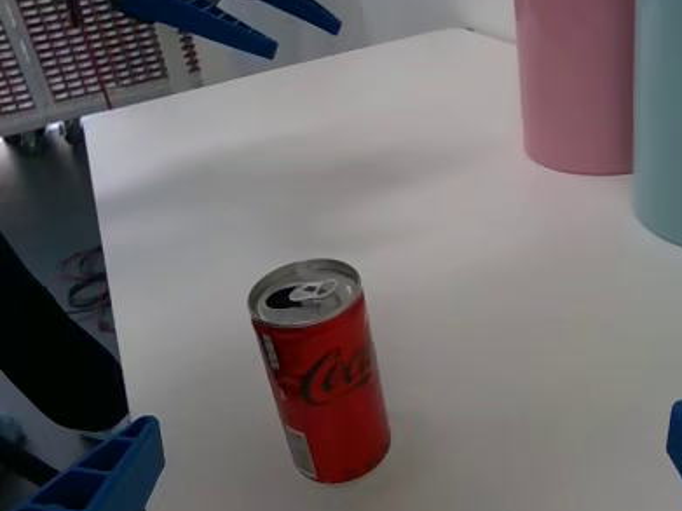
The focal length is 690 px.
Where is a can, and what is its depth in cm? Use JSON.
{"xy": [314, 340], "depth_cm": 29.3}
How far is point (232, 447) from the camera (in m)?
0.37
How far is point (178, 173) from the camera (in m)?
0.72
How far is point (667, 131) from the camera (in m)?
0.46
